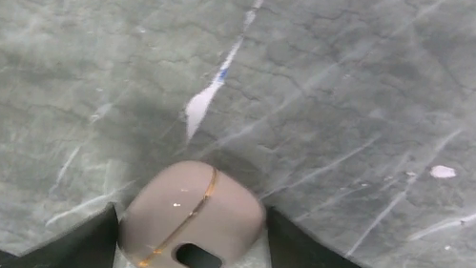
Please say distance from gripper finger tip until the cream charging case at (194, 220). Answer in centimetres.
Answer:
2.6 cm
